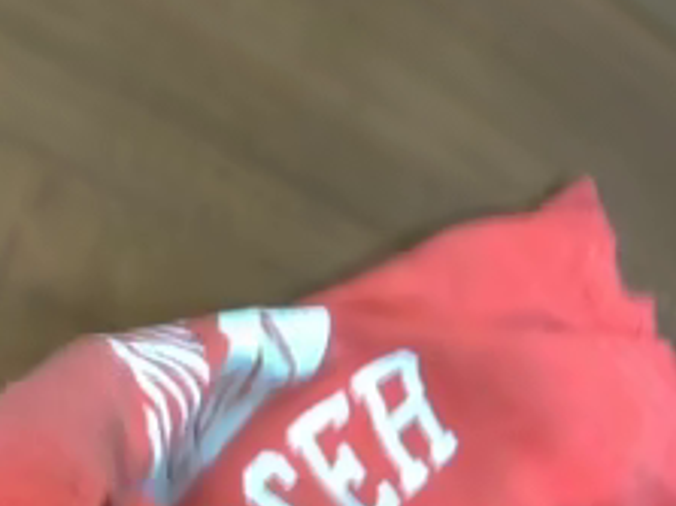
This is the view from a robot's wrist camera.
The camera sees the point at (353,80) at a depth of 46.4 cm.
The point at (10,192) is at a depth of 33.7 cm.
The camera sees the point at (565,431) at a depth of 43.5 cm.
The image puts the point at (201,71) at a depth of 41.0 cm.
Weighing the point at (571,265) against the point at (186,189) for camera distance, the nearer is the point at (186,189).
